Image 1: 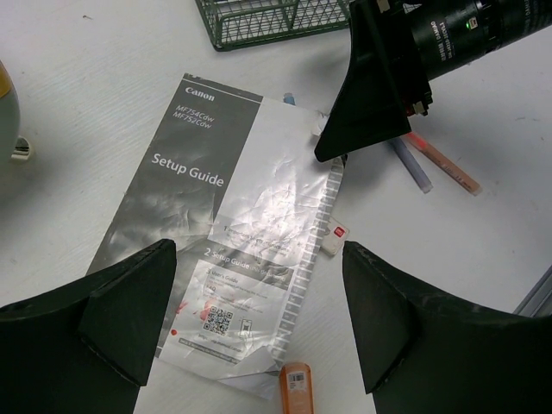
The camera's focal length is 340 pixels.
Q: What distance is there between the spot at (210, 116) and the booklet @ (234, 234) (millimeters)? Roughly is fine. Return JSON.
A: {"result_mm": 120}
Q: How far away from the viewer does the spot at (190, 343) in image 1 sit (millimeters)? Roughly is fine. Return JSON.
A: {"result_mm": 280}
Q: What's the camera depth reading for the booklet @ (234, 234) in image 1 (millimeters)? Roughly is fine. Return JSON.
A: {"result_mm": 306}
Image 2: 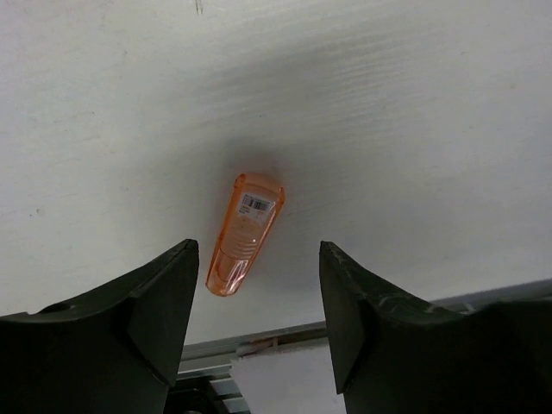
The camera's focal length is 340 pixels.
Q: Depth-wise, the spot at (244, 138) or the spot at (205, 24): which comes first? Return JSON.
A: {"result": "spot at (205, 24)"}
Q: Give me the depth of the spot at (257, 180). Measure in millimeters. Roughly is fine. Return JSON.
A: {"result_mm": 173}
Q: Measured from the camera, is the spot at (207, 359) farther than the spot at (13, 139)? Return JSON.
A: {"result": true}
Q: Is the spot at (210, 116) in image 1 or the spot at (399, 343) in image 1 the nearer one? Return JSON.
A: {"result": "spot at (399, 343) in image 1"}
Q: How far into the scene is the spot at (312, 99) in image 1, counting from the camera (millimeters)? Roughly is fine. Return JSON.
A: {"result_mm": 382}
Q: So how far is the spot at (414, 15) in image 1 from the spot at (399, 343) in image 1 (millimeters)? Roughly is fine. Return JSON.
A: {"result_mm": 240}
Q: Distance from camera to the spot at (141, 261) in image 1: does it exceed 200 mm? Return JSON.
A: {"result": false}
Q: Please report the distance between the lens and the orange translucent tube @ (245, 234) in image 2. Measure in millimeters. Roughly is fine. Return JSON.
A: {"result_mm": 183}
